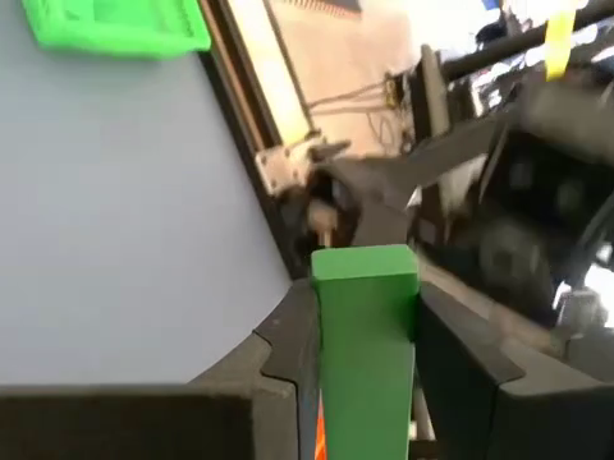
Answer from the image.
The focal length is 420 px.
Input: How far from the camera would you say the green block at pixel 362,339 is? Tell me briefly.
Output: 10.2 centimetres, roughly.
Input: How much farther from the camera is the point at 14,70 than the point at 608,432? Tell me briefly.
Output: I'd say 29.1 centimetres.
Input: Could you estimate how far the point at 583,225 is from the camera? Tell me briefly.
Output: Approximately 16.0 centimetres.
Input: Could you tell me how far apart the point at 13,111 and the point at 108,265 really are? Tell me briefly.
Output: Just about 13.4 centimetres.
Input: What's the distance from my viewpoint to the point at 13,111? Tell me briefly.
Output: 32.0 centimetres or so.
